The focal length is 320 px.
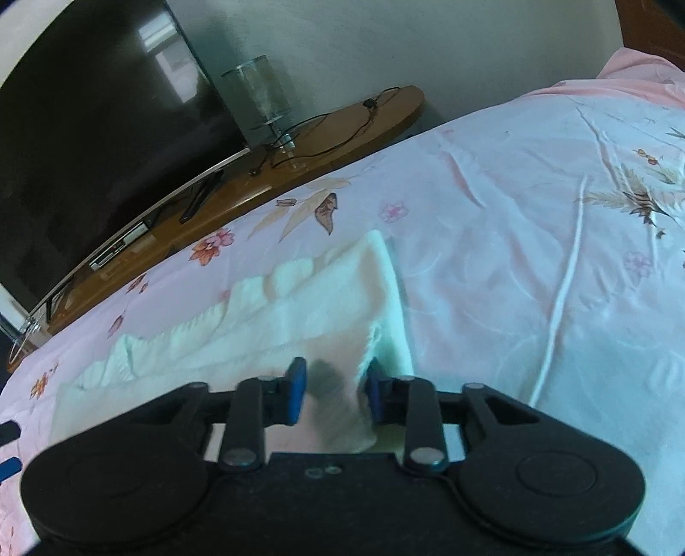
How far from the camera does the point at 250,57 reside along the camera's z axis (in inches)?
29.47

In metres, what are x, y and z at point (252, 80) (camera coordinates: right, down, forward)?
(-0.228, -0.572, 0.705)

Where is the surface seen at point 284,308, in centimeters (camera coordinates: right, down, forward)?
(-3.7, 1.2, 21.9)

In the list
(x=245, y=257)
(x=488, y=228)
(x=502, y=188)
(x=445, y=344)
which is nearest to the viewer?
(x=445, y=344)

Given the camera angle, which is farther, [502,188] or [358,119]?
[358,119]

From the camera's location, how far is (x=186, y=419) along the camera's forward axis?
0.069 metres

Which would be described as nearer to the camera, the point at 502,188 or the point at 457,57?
the point at 502,188

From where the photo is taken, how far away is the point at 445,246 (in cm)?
21.3

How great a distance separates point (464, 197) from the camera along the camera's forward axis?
24.2 centimetres

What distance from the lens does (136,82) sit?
1.735ft

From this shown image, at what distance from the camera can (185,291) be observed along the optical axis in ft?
1.028

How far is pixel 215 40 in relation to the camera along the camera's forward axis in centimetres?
68.8

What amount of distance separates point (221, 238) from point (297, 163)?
386 millimetres

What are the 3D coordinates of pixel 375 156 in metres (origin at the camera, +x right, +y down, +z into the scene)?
(0.046, -0.161, 0.357)

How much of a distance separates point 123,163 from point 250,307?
743 millimetres

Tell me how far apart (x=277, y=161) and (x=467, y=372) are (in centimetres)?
73.7

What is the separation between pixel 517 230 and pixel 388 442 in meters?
0.168

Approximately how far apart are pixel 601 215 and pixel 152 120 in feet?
2.849

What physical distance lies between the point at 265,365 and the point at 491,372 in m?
0.120

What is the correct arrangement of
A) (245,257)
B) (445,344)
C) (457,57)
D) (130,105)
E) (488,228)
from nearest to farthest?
1. (445,344)
2. (488,228)
3. (245,257)
4. (130,105)
5. (457,57)

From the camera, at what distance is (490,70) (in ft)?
2.724

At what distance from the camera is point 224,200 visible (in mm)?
700

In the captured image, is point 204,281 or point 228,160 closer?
point 204,281
